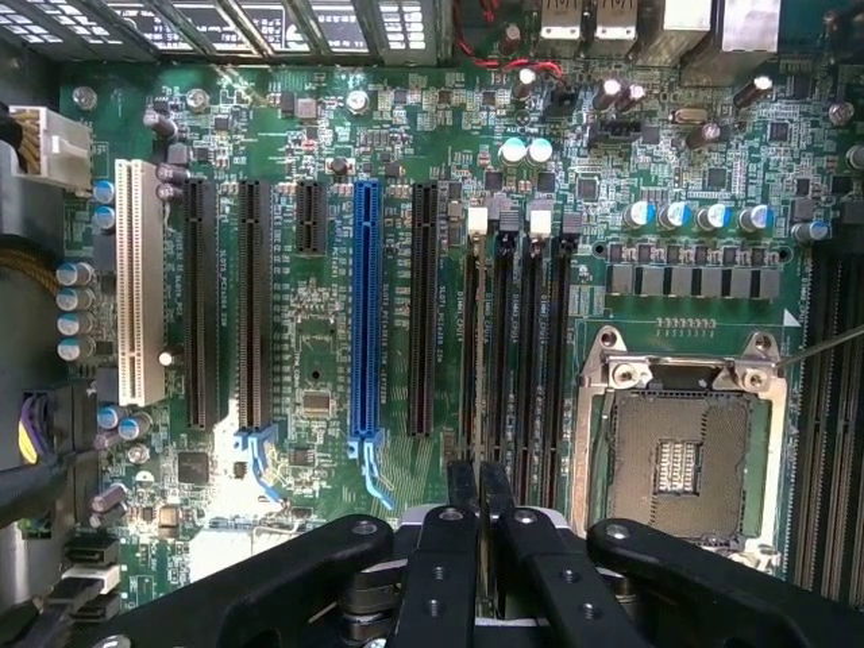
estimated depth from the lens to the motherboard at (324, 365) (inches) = 7.7
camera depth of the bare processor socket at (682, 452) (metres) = 0.194
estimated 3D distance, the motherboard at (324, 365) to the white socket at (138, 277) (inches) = 2.8
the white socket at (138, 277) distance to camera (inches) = 7.1
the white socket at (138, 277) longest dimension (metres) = 0.084
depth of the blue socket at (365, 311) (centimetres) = 18.8
